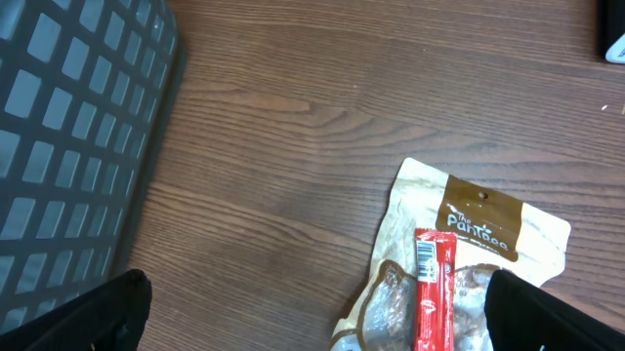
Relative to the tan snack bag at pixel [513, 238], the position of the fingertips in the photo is lower.
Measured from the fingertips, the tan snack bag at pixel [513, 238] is 24.6 centimeters away.
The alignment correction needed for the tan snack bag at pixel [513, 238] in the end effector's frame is 17.1 centimeters to the right and 9.5 centimeters down.
